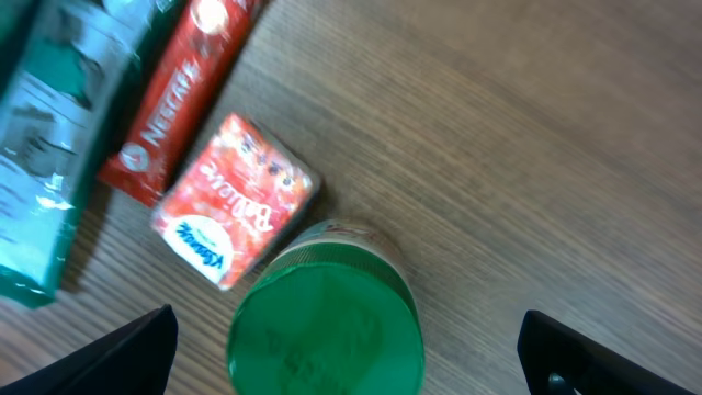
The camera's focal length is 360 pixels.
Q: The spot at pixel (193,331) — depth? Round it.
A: Roughly 0.21 m.
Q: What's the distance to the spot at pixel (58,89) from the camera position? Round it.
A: It's about 0.18 m away.
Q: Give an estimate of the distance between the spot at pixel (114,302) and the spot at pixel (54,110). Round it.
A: Roughly 0.11 m.
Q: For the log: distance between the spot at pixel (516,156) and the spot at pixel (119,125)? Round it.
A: Looks like 0.21 m.
